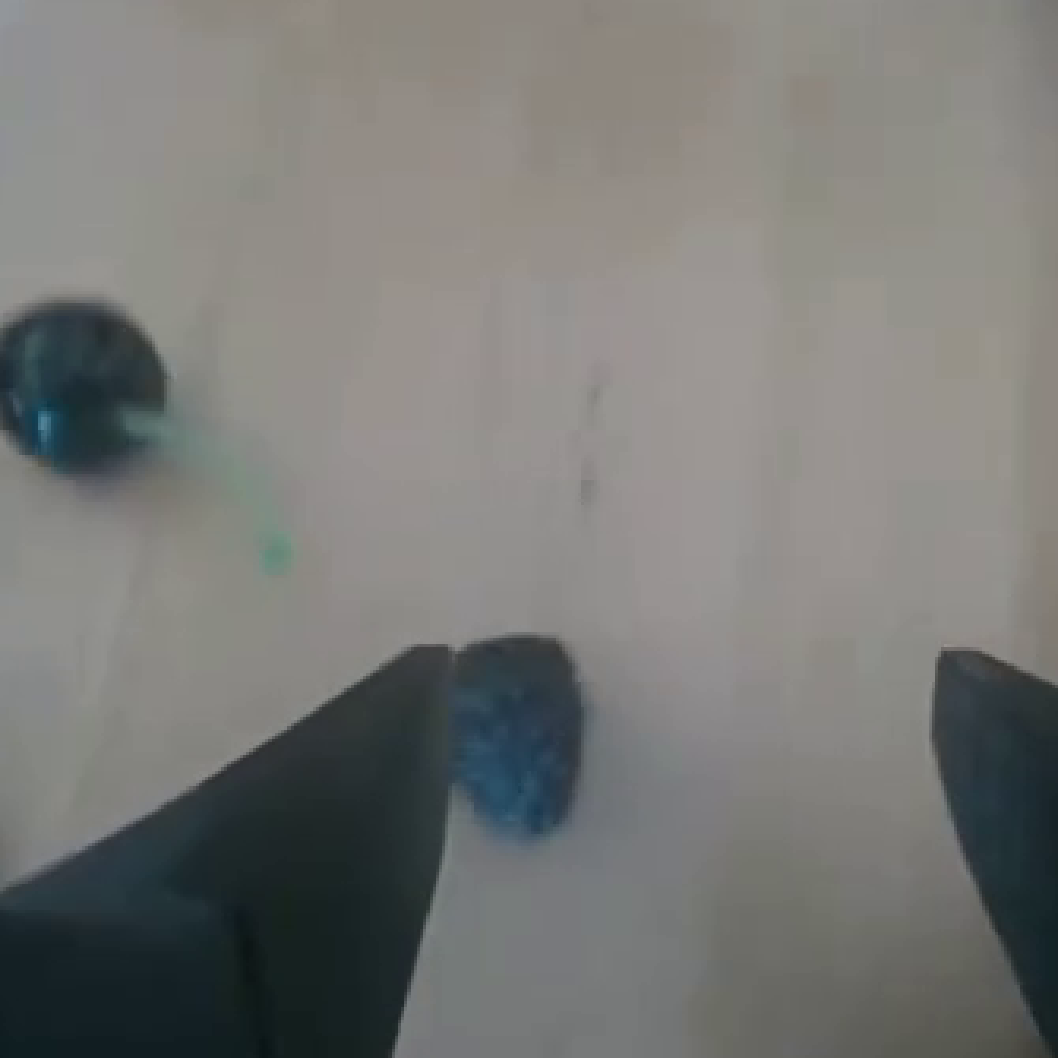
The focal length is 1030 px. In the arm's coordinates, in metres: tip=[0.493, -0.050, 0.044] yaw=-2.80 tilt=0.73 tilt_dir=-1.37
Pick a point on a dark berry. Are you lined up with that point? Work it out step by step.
Dark berry: pixel (516, 734)
Going straight down, the gripper lands at: (616, 778)
Gap right in the image ~ -0.016 m
Gap up in the image ~ 0.003 m
Image right, in the arm's axes = (cos(yaw), sin(yaw)) = (cos(-2.80), sin(-2.80)) = (-0.942, -0.335)
Image up, in the arm's axes = (-sin(yaw), cos(yaw)) = (0.335, -0.942)
Move = gap right * image right + gap up * image up = -0.016 * (-0.942, -0.335) + 0.003 * (0.335, -0.942) = (0.016, 0.003) m
Goal = tip + move = (0.493, -0.050) + (0.016, 0.003) = (0.509, -0.047) m
Length of the move = sqrt(0.016**2 + 0.003**2) = 0.016 m
Lined up (within 0.02 m)? 0.016 < 0.02, so yes
